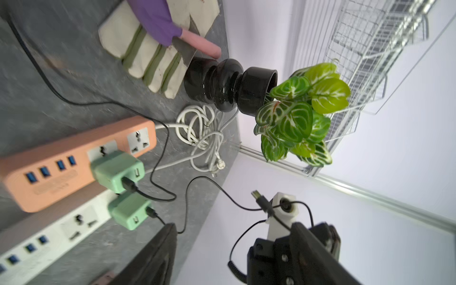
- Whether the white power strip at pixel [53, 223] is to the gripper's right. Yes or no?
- no
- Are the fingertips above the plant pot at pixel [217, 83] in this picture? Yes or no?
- No.
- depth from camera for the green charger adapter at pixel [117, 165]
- About 19.5 centimeters from the camera.
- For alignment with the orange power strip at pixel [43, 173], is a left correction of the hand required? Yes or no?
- yes
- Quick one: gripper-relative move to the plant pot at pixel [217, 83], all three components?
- 2.4 centimeters left, 4.0 centimeters up and 26.0 centimeters forward, relative to the hand.
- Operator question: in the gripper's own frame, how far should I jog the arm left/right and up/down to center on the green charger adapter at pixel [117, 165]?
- To center the green charger adapter at pixel [117, 165] on the tool axis, the gripper moves 13.7 centimeters left and 2.5 centimeters down.
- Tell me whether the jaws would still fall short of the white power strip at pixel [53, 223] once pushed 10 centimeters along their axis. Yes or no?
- no
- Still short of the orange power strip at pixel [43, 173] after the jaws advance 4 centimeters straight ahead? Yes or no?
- yes
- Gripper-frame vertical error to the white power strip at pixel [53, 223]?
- In gripper coordinates, the vertical correction needed to align with the white power strip at pixel [53, 223] is 6.9 centimeters down.
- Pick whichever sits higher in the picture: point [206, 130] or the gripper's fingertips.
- In the picture, point [206, 130] appears higher than the gripper's fingertips.
